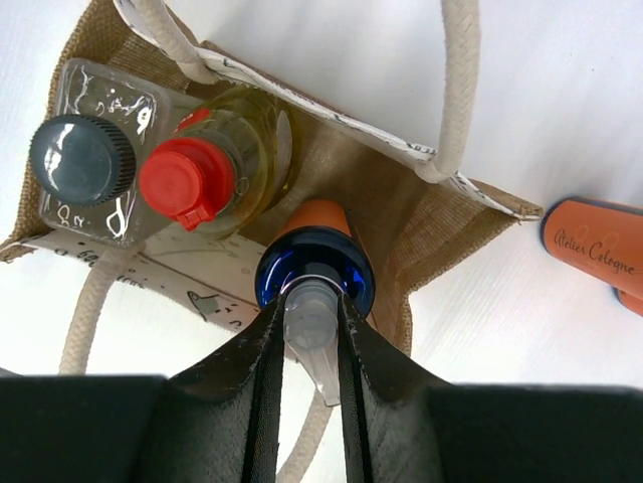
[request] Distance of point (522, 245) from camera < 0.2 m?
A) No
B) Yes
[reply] A
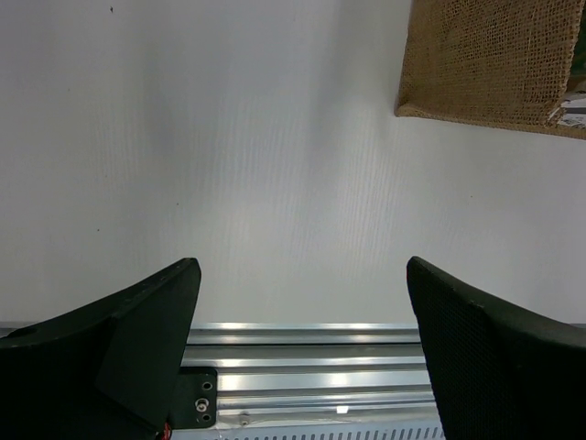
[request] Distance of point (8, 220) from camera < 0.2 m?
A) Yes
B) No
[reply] B
